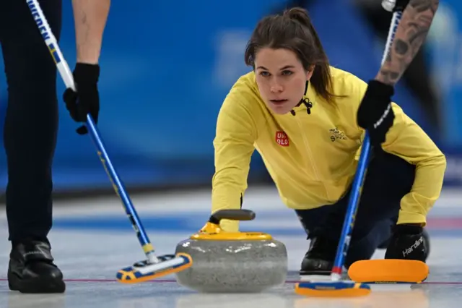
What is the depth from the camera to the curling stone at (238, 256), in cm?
954.3
